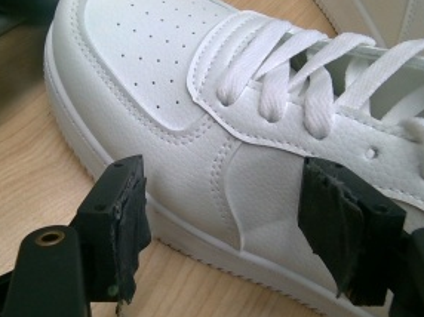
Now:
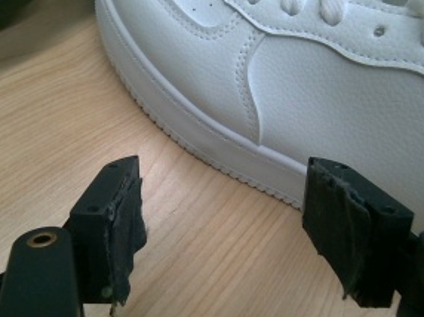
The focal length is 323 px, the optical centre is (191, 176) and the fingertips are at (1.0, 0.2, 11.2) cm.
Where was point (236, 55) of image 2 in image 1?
[210, 163]
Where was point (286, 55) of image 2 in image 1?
[267, 166]
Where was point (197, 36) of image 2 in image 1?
[164, 139]
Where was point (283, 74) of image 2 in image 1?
[265, 186]
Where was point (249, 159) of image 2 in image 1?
[231, 260]
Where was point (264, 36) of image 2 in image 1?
[241, 144]
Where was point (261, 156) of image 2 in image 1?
[244, 260]
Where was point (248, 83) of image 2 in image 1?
[225, 194]
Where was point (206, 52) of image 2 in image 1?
[175, 159]
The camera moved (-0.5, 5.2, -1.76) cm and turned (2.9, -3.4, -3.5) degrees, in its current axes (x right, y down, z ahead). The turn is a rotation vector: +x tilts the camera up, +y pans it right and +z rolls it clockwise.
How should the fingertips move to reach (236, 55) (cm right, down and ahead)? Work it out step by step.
Same point in image 1: (210, 163)
Lens distortion: small
Corrected for the turn = (210, 163) rotated by (-2.9, 3.4, 3.5) degrees = (230, 181)
Disparity in y = 181 − 55 = 126 px
Pixels from centre = 181 − 176 = 5 px
Depth = (focal length × move down − pixels from centre × move ahead) ÷ disparity = (323 × 5.2 − 5 × (-1.76)) ÷ 126 = (1679.6 − (-8.8)) ÷ 126 = 1688.4 ÷ 126 = 13.4 cm
Right of the camera = (x − centre x) × depth ÷ focal length = (236 − 191) × 13.4 ÷ 323 = 1.9 cm
Down from the camera = (y − centre y) × depth ÷ focal length = (55 − 176) × 13.4 ÷ 323 = -5.0 cm
Offset = (right, down, depth) − fingertips = (1.9, -5.0, 13.4) − (1.0, 0.2, 11.2) = (0.9, -5.2, 2.2) cm
Between the fingers? no
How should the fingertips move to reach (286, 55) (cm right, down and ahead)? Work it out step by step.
Same point in image 1: (267, 166)
Lens distortion: small
Corrected for the turn = (267, 166) rotated by (-2.9, 3.4, 3.5) degrees = (288, 188)
Disparity in y = 188 − 55 = 133 px
Pixels from centre = 188 − 176 = 12 px
Depth = (focal length × move down − pixels from centre × move ahead) ÷ disparity = (323 × 5.2 − 12 × (-1.76)) ÷ 133 = (1679.6 − (-21.12)) ÷ 133 = 1700.72 ÷ 133 = 12.8 cm
Right of the camera = (x − centre x) × depth ÷ focal length = (286 − 191) × 12.8 ÷ 323 = 3.8 cm
Down from the camera = (y − centre y) × depth ÷ focal length = (55 − 176) × 12.8 ÷ 323 = -4.8 cm
Offset = (right, down, depth) − fingertips = (3.8, -4.8, 12.8) − (1.0, 0.2, 11.2) = (2.8, -5.0, 1.6) cm
Between the fingers? no
